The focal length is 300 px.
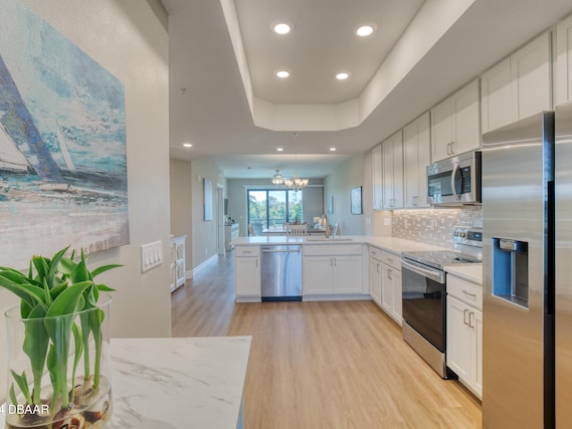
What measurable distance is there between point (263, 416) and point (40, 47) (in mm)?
2143

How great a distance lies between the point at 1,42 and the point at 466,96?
2.88 metres

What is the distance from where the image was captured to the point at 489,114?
223 centimetres

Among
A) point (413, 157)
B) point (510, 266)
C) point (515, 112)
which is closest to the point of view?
point (510, 266)

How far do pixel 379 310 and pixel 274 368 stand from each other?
1.87 m

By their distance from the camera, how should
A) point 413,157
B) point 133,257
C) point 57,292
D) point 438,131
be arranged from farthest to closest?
point 413,157
point 438,131
point 133,257
point 57,292

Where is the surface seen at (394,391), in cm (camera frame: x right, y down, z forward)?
(79, 129, 217)

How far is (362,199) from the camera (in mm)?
5822

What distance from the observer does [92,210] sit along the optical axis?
0.98m

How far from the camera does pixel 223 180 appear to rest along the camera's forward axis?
964 centimetres

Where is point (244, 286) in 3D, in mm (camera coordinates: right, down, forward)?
(-582, 1028, 4262)

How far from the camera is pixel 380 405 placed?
202 cm

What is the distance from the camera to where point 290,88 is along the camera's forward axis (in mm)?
3453

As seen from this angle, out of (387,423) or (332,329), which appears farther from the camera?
(332,329)

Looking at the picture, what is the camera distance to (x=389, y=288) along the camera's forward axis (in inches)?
137

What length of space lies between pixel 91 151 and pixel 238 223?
413 inches

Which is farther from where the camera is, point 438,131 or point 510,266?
point 438,131

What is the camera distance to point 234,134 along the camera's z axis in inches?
161

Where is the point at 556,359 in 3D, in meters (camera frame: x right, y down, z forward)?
(1.16, 0.62, 1.27)

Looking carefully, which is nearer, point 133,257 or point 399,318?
point 133,257

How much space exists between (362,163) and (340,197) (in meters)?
2.37

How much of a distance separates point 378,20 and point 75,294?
8.37 feet

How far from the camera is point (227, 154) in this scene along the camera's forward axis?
5490 mm
